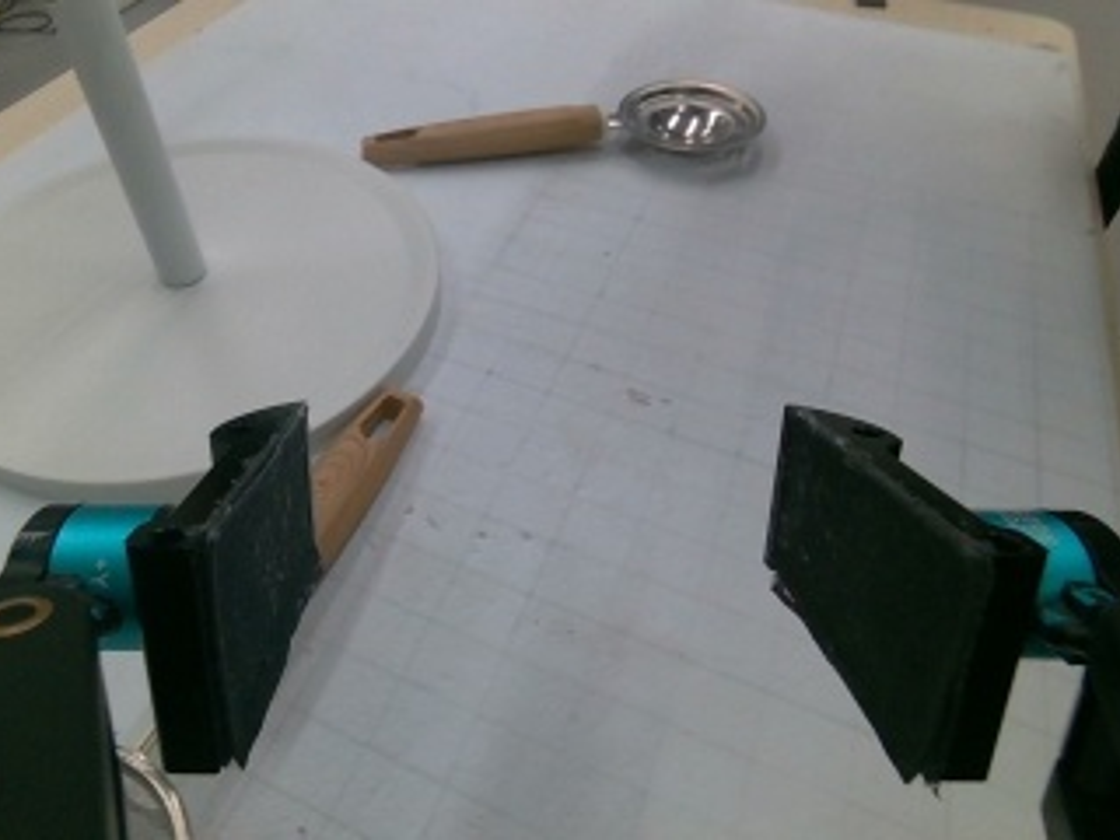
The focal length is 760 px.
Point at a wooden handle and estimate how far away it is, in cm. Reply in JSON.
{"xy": [544, 131], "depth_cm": 37.0}
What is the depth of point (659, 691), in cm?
21.1
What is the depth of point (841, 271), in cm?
32.6
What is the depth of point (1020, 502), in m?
0.25
